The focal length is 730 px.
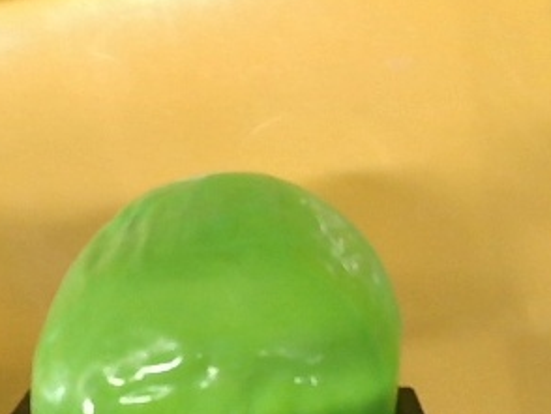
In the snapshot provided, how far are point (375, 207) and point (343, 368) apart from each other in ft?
0.315

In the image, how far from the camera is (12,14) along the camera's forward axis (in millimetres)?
221

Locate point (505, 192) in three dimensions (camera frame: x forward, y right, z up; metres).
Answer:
(0.209, 0.065, 0.004)

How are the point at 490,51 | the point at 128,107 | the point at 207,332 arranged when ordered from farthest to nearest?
the point at 128,107 > the point at 490,51 > the point at 207,332

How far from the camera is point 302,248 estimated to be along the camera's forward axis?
133 millimetres

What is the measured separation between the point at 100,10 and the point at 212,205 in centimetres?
10.5

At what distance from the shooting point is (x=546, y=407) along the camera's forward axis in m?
0.221

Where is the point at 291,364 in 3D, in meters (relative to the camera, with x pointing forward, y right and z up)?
(0.122, 0.003, -0.026)

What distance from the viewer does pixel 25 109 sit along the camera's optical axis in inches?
8.95

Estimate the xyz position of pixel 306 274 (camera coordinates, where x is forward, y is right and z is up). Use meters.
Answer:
(0.129, 0.005, -0.012)

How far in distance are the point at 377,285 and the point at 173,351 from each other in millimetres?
43

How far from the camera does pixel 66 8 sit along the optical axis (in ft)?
0.715

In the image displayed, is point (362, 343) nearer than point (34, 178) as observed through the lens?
Yes

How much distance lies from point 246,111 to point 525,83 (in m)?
0.080

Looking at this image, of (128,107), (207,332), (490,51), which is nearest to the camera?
(207,332)

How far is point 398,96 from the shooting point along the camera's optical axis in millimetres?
208

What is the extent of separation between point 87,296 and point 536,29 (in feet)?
0.462

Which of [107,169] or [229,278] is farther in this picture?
[107,169]

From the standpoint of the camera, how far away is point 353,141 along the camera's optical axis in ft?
0.699

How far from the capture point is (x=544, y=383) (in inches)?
8.63

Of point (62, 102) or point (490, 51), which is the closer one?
point (490, 51)

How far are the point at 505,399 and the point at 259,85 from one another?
0.393 ft

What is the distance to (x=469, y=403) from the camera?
0.225 metres
